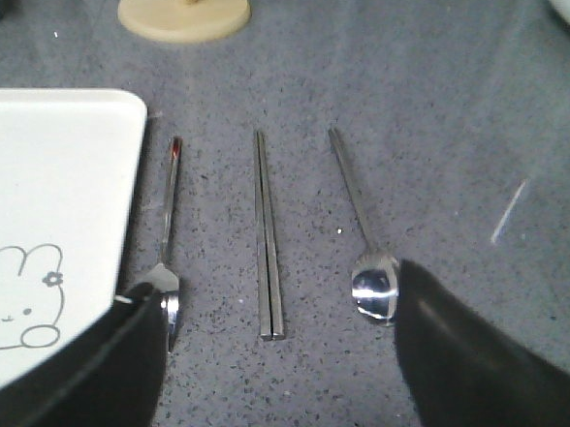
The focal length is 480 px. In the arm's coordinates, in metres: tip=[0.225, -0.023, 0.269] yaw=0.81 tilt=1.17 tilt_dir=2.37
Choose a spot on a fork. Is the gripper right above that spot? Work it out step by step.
Fork: at (165, 274)
Spot straight below the gripper: below the image
Gap right in the image: about -0.071 m
Gap up in the image: about 0.113 m
Image right, in the arm's axes = (cos(yaw), sin(yaw)) = (cos(0.81), sin(0.81)) = (0.689, 0.724)
Image up, in the arm's axes = (-sin(yaw), cos(yaw)) = (-0.724, 0.689)
Move = gap right * image right + gap up * image up = -0.071 * (0.689, 0.724) + 0.113 * (-0.724, 0.689) = (-0.131, 0.026) m
Goal = tip + move = (0.225, -0.023) + (-0.131, 0.026) = (0.094, 0.003) m
Distance to move = sqrt((-0.131)^2 + 0.026^2) = 0.134 m
Lined up (within 0.02 m)? 0.134 >= 0.02, so no
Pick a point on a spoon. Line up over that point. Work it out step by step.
Spoon: at (364, 227)
Spot straight below the gripper: below the image
Gap right in the image: about 0.060 m
Gap up in the image: about 0.158 m
Image right, in the arm's axes = (cos(yaw), sin(yaw)) = (cos(0.81), sin(0.81)) = (0.689, 0.724)
Image up, in the arm's axes = (-sin(yaw), cos(yaw)) = (-0.724, 0.689)
Move = gap right * image right + gap up * image up = 0.060 * (0.689, 0.724) + 0.158 * (-0.724, 0.689) = (-0.073, 0.152) m
Goal = tip + move = (0.225, -0.023) + (-0.073, 0.152) = (0.152, 0.129) m
Distance to move = sqrt((-0.073)^2 + 0.152^2) = 0.169 m
Lined up already (within 0.02 m)? 0.169 >= 0.02, so no
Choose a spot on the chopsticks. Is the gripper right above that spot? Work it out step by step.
Chopsticks: at (268, 233)
Spot straight below the gripper: below the image
Gap right in the image: about -0.008 m
Gap up in the image: about 0.153 m
Image right, in the arm's axes = (cos(yaw), sin(yaw)) = (cos(0.81), sin(0.81)) = (0.689, 0.724)
Image up, in the arm's axes = (-sin(yaw), cos(yaw)) = (-0.724, 0.689)
Move = gap right * image right + gap up * image up = -0.008 * (0.689, 0.724) + 0.153 * (-0.724, 0.689) = (-0.116, 0.100) m
Goal = tip + move = (0.225, -0.023) + (-0.116, 0.100) = (0.109, 0.077) m
Distance to move = sqrt((-0.116)^2 + 0.100^2) = 0.153 m
Lined up (within 0.02 m)? 0.153 >= 0.02, so no
